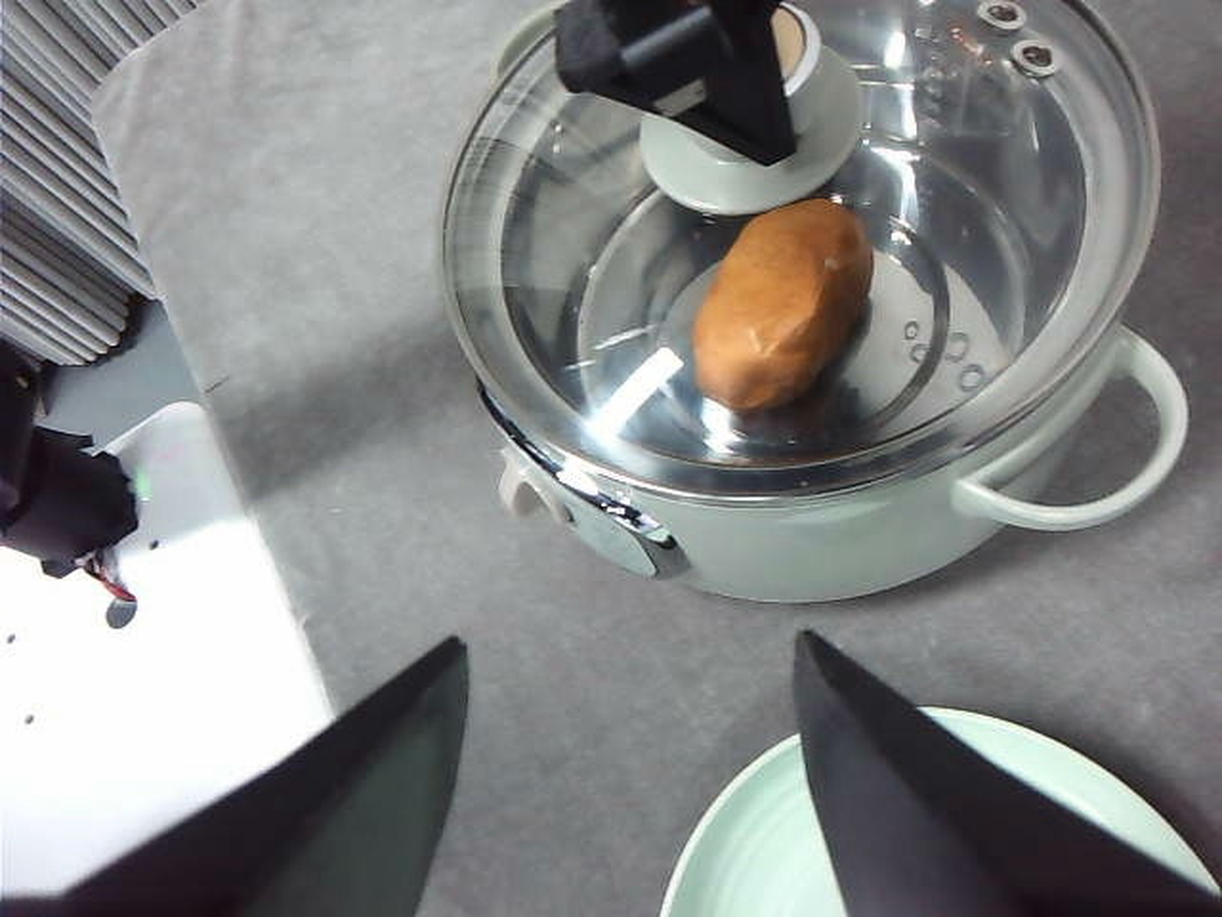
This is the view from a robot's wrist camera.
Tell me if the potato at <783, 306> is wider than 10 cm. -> No
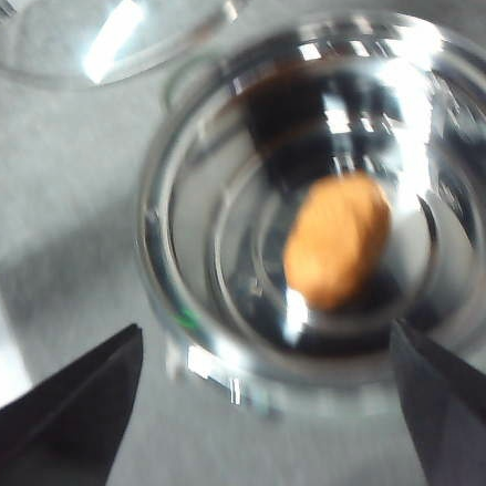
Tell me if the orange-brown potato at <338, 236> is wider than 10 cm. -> No
